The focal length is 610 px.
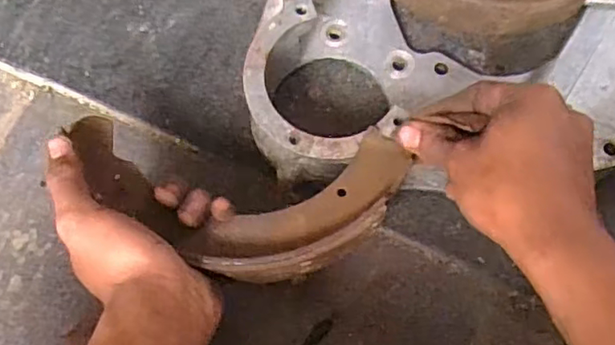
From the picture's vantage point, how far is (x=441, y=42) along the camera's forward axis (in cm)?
50.7

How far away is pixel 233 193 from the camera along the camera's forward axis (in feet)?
1.532

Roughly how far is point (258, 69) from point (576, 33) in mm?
266

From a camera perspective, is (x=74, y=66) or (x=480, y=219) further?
(x=74, y=66)

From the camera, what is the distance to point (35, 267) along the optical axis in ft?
1.500

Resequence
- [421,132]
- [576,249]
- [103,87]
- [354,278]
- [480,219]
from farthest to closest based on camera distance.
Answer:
[103,87], [354,278], [421,132], [480,219], [576,249]

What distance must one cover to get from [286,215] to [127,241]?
101mm

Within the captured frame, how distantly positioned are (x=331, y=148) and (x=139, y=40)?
20.8 cm

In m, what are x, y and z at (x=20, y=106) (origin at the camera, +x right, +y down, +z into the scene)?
(-0.234, -0.054, 0.496)

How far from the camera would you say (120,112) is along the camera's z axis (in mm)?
490

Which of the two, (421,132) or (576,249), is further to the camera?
(421,132)

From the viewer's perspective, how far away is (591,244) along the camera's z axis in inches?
10.68

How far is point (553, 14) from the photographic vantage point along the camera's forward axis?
47.5 centimetres

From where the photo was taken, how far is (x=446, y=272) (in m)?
0.452

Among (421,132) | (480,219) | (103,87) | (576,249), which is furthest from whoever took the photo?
(103,87)

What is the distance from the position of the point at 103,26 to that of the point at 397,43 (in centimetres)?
24.5

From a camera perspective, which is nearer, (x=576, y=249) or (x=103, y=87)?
(x=576, y=249)

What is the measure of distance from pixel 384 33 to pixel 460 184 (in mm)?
208

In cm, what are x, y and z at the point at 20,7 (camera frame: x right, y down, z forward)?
(-24.3, -14.0, 51.5)

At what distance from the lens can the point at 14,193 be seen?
471 millimetres

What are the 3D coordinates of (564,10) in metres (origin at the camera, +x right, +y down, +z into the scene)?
(0.200, -0.127, 0.474)

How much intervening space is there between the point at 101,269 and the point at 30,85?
24.5 centimetres

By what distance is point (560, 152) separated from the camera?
12.22 inches
